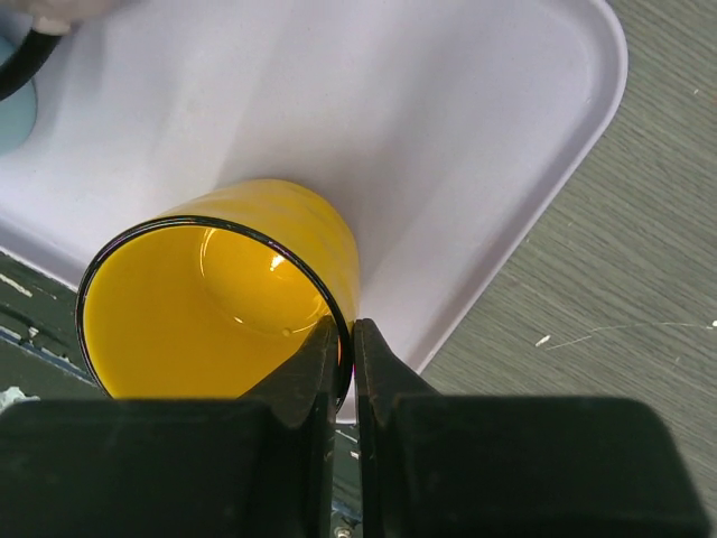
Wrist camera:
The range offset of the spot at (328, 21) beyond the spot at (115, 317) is 2.9cm.
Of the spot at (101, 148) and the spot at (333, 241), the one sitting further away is the spot at (101, 148).
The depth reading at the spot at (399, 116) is 18.6cm.
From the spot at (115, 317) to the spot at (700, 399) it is 27.1cm.
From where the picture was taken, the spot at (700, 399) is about 22.1cm away.
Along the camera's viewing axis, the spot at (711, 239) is 19.2cm out.
